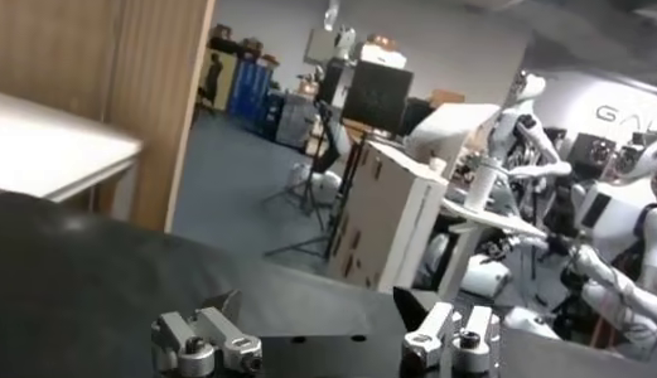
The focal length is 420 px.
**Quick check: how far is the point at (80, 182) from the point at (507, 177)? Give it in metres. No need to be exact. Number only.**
2.5

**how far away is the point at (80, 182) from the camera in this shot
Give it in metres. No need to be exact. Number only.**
0.7

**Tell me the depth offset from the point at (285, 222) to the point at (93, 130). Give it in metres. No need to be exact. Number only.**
-2.1

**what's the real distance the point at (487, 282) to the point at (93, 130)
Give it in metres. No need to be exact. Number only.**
2.6

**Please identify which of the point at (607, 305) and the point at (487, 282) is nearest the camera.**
point at (607, 305)

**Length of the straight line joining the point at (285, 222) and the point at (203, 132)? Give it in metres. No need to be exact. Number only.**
2.8

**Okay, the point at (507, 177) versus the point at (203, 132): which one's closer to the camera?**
point at (507, 177)

